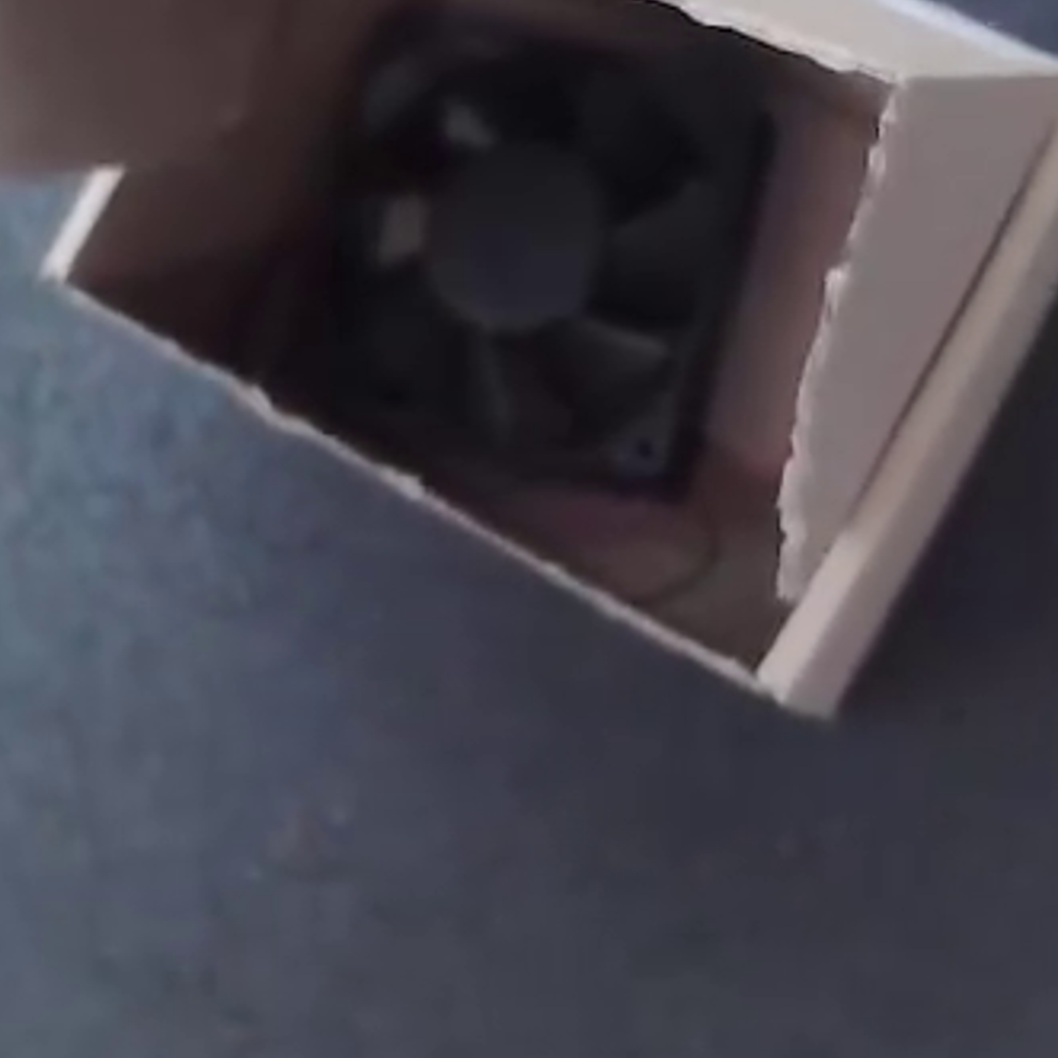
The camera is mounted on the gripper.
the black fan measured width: 92 millimeters
